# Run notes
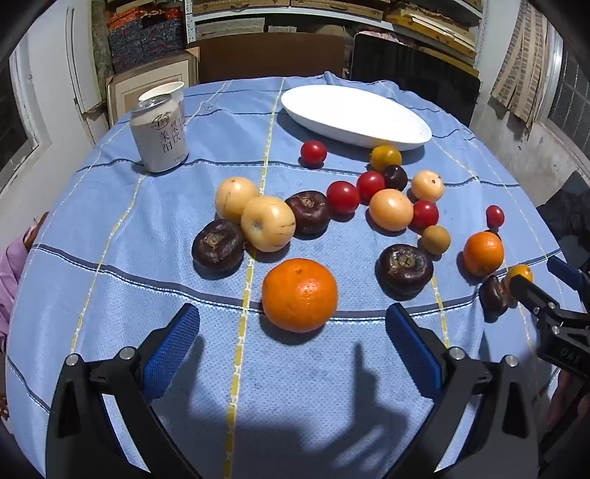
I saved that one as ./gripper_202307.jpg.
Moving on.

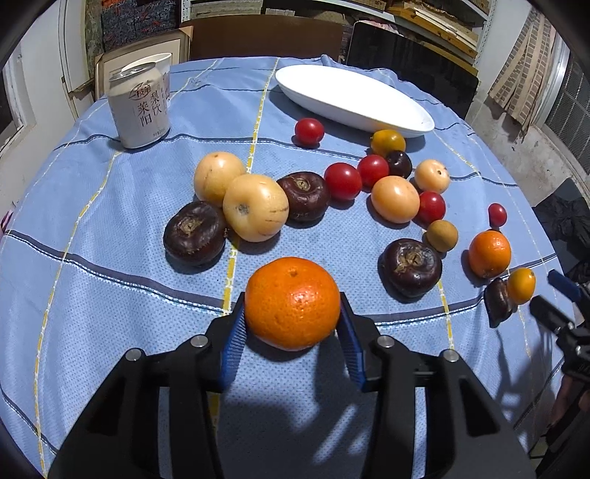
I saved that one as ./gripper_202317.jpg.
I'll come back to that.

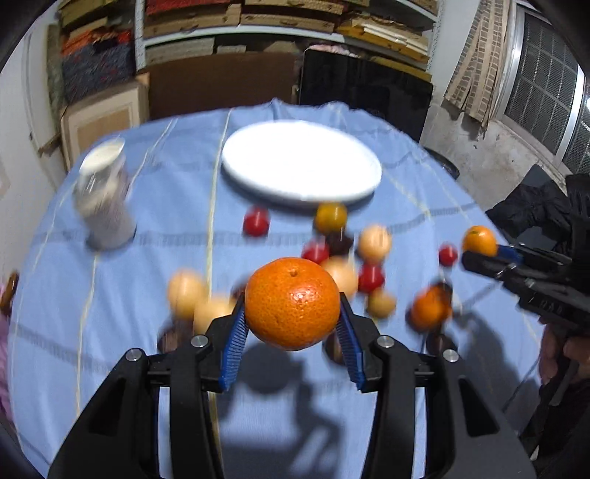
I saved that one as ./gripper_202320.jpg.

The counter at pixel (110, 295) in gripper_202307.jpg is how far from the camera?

14.4 centimeters.

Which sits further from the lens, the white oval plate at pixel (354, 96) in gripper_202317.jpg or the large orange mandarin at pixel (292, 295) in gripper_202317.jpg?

The white oval plate.

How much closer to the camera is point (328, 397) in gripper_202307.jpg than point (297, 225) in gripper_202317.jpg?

4.6 centimeters.

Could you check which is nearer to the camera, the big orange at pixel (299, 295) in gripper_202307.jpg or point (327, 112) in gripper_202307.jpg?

The big orange at pixel (299, 295) in gripper_202307.jpg.

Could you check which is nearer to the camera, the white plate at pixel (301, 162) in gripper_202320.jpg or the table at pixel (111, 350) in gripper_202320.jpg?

The table.

